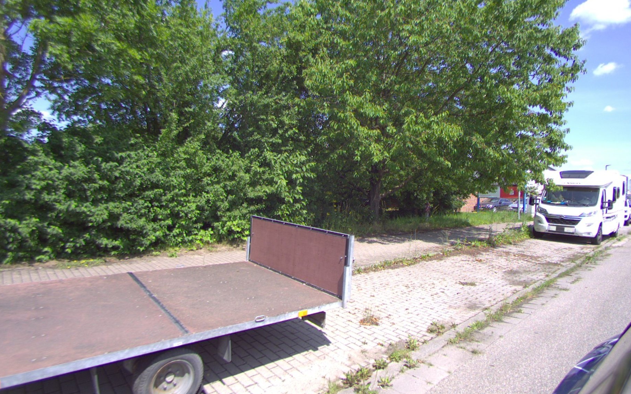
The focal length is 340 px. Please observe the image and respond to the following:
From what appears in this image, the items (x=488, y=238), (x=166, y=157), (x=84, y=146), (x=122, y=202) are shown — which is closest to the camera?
(x=84, y=146)

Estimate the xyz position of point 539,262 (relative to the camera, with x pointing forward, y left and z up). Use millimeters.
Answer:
(8462, -5445, -1540)

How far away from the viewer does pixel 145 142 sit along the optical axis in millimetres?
8384

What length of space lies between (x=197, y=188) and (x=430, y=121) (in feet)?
19.0

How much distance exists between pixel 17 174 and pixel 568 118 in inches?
473

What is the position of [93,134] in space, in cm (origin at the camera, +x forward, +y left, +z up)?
(713, 466, 125)

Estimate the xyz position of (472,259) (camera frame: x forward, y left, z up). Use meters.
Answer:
(8.41, -3.82, -1.45)

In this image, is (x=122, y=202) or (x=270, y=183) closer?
(x=122, y=202)

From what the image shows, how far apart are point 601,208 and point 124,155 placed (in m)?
15.1

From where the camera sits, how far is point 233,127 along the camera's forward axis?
31.1ft

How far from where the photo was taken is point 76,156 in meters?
5.98

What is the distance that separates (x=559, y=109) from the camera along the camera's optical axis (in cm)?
886

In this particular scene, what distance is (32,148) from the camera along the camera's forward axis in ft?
18.7

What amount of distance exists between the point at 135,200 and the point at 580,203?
579 inches

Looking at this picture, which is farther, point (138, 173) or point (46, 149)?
point (138, 173)

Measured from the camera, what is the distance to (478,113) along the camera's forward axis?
1043cm

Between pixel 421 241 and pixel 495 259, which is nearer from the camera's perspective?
pixel 495 259

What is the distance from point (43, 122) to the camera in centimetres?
688

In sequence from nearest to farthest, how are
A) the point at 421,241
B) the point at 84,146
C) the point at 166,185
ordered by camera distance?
the point at 84,146 → the point at 166,185 → the point at 421,241

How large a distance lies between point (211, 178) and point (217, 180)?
10.9 inches

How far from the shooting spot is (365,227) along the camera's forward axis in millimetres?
11633

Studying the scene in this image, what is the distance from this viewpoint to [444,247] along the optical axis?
894 cm

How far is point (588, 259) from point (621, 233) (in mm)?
10708
